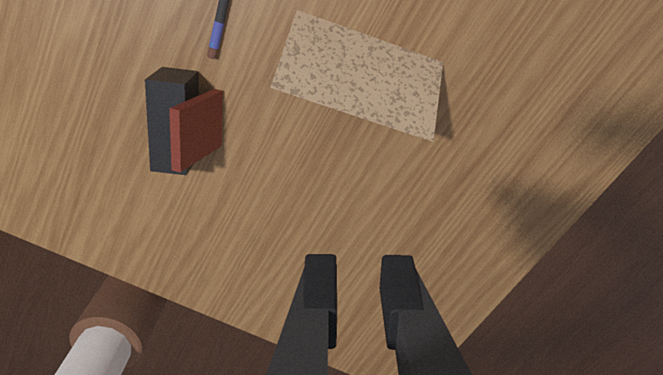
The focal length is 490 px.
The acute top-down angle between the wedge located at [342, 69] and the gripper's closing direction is 18°.
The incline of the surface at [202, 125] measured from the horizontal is 72°.
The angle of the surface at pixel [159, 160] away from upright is 90°.
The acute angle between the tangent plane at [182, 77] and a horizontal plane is 90°.
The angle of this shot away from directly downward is 27°.
